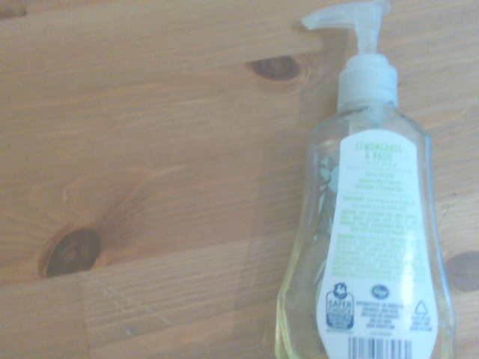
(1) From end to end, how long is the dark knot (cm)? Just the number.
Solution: 2.4
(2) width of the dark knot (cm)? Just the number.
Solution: 1.3
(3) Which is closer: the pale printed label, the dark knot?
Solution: pale printed label
